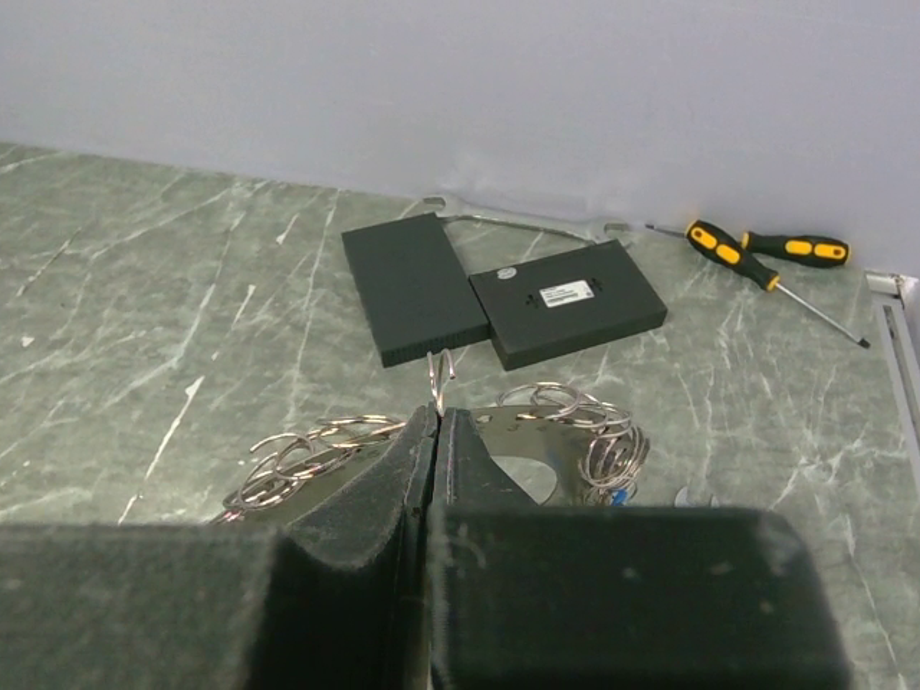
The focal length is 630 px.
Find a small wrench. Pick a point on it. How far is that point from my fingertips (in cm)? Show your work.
Where the fingertips would meet: pixel (445, 420), depth ≈ 14.9 cm
Small wrench: pixel (587, 230), depth ≈ 66.1 cm
Ahead = object depth - fingertip depth = 66.1 - 14.9 = 51.2 cm
Right of the fingertips ≈ 13.0 cm
Down from the fingertips ≈ -13.7 cm
Total distance = sqrt(ahead^2 + right^2 + down^2) = sqrt(51.2^2 + 13.0^2 + (-13.7)^2) = 54.6 cm
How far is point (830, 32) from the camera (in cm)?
49.0
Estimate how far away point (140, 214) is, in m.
0.683
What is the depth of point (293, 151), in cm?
69.5
